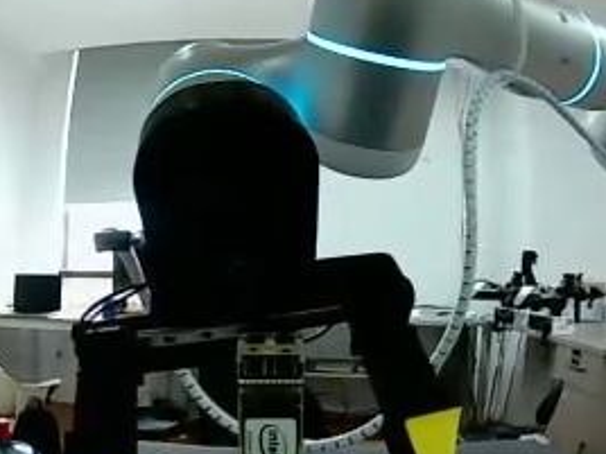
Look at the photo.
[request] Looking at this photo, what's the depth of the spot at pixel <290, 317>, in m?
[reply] 0.18 m
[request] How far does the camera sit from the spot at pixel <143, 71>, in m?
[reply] 3.06 m
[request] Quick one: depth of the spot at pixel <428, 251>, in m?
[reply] 2.97 m
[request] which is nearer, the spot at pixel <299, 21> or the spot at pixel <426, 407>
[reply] The spot at pixel <426, 407>
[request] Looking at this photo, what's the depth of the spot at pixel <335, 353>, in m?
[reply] 2.84 m
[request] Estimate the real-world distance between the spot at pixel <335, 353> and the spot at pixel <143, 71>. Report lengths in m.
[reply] 2.29 m
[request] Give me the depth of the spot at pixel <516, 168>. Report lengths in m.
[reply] 3.02 m
